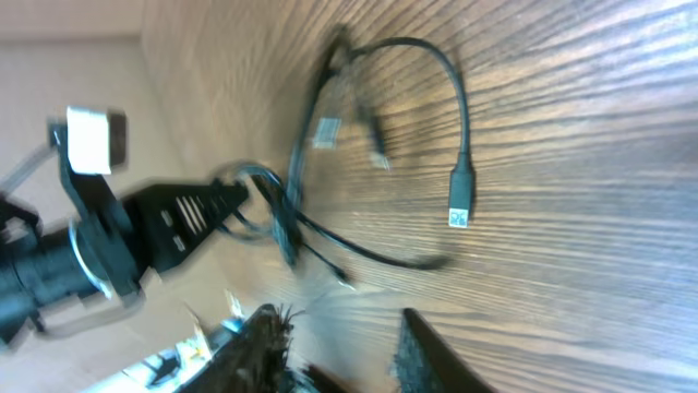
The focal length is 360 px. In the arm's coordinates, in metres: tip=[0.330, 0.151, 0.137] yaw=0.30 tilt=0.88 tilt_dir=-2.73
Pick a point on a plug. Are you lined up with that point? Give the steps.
Plug: at (461, 174)
Where the gripper would land, going straight down: (571, 172)
Gap right in the image ≈ -0.060 m
Gap up in the image ≈ -0.023 m
Image right, in the arm's axes = (cos(yaw), sin(yaw)) = (cos(0.30), sin(0.30)) = (0.955, 0.296)
Image up, in the arm's axes = (-sin(yaw), cos(yaw)) = (-0.296, 0.955)
Move = gap right × image right + gap up × image up = -0.060 × (0.955, 0.296) + (-0.023) × (-0.296, 0.955) = (-0.050, -0.040) m
New position = tip + move = (0.330, 0.151) + (-0.050, -0.040) = (0.280, 0.111) m
Distance to move = √((-0.050)² + (-0.040)²) = 0.064 m
Lined up (within 0.02 m)? 0.064 ≥ 0.02, so no
